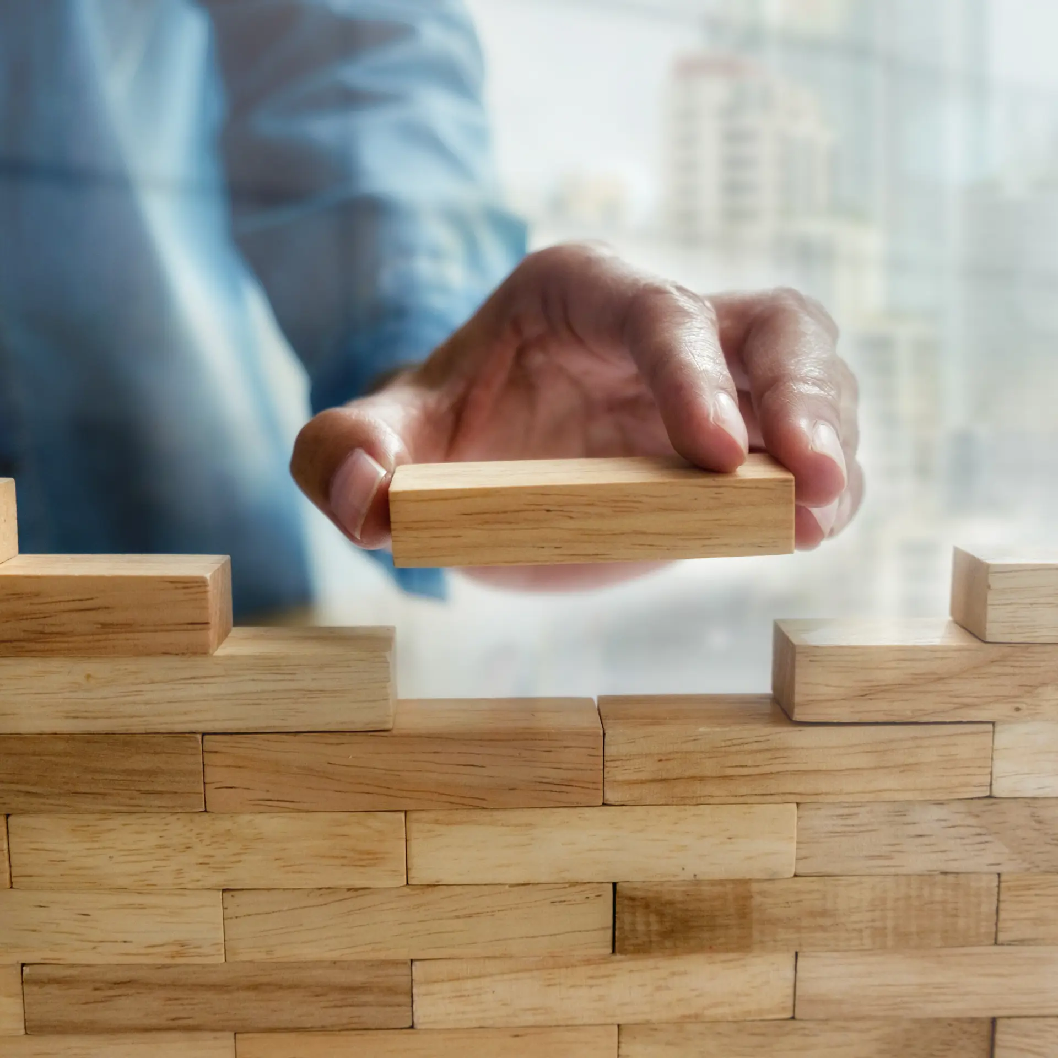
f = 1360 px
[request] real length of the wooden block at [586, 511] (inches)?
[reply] around 3.0 inches
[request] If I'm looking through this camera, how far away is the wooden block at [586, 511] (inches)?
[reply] around 9.9 inches
